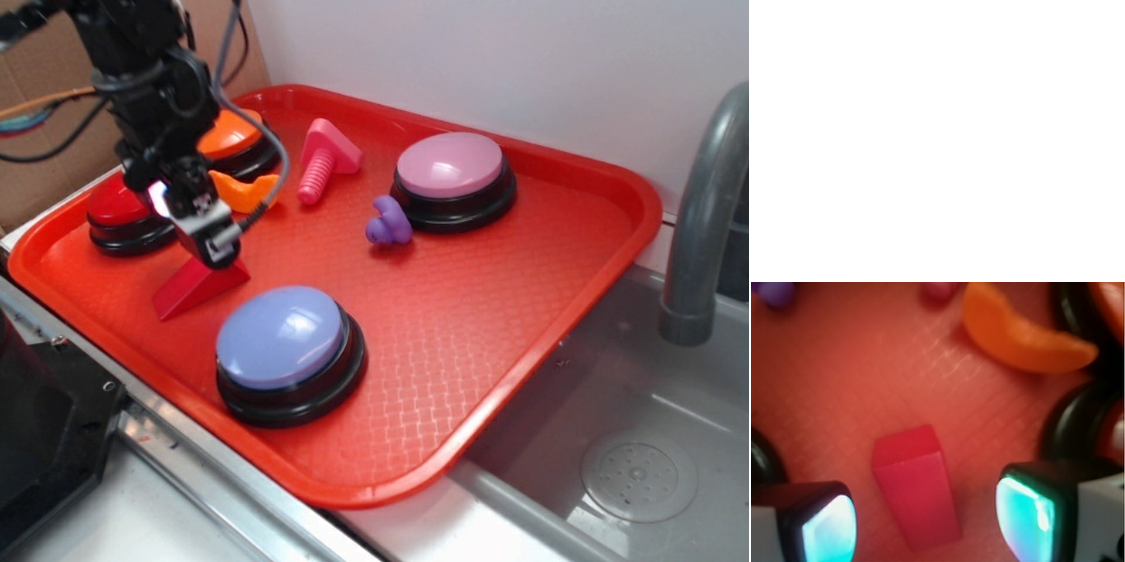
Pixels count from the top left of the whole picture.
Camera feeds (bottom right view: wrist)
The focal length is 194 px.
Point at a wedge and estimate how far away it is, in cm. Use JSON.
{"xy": [916, 487], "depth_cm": 8.1}
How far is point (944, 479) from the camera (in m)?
0.08
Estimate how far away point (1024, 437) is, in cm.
10.3
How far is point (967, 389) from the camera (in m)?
0.10
